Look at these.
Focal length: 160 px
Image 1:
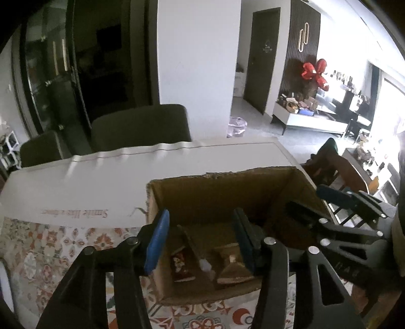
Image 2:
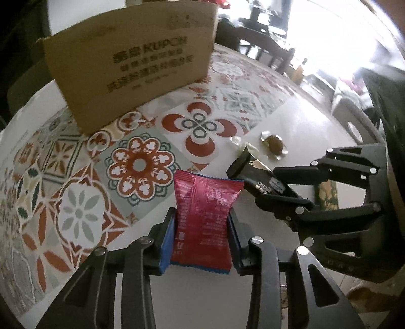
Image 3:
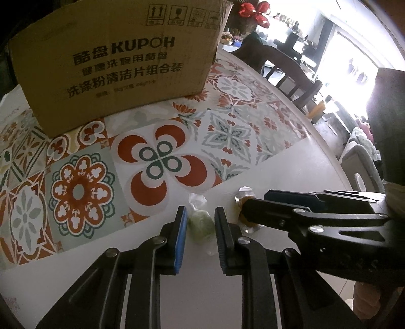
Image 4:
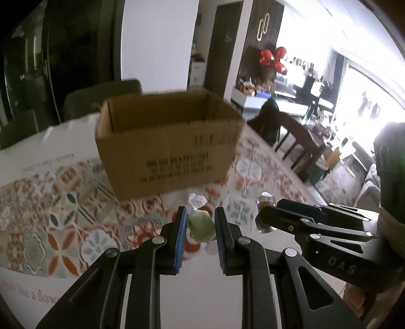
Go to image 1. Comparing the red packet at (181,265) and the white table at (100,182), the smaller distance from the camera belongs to the red packet.
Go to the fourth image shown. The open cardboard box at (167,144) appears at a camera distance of 20.9 centimetres.
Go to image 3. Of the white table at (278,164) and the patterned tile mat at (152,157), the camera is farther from the white table.
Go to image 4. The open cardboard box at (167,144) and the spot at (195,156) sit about 5.8 centimetres from each other.
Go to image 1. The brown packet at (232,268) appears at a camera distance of 21.1 centimetres.
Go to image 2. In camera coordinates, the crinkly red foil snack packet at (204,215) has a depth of 10.8 centimetres.
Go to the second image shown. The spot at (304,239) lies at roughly 7.5 centimetres from the camera.
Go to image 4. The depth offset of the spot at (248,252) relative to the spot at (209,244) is -17.1 centimetres.
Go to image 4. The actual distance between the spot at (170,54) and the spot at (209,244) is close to 136.9 centimetres.
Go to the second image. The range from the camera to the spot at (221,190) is 11.9 centimetres.
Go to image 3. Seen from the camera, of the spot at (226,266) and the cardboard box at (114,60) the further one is the cardboard box at (114,60).
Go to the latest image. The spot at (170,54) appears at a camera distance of 100.9 centimetres.
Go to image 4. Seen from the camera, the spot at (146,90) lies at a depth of 116.9 centimetres.
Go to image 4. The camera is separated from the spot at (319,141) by 142.9 centimetres.
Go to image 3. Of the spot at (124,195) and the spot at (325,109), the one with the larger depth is the spot at (325,109).
